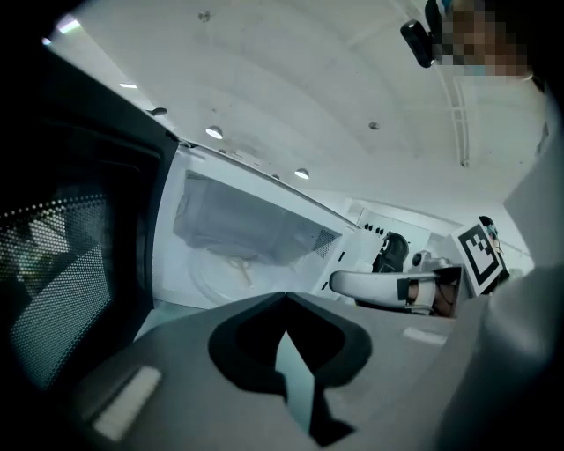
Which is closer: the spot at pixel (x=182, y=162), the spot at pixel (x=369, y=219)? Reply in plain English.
Of the two, the spot at pixel (x=182, y=162) and the spot at pixel (x=369, y=219), the one nearest the camera is the spot at pixel (x=182, y=162).
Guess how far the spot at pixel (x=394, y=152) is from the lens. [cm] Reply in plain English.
Along the camera's viewing axis, the spot at pixel (x=394, y=152) is 237.1 cm out.
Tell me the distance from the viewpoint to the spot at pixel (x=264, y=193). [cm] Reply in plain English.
Relative to the camera, the spot at pixel (x=264, y=193) sits at a depth of 16.7 cm.
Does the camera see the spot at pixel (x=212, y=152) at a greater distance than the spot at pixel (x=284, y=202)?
No
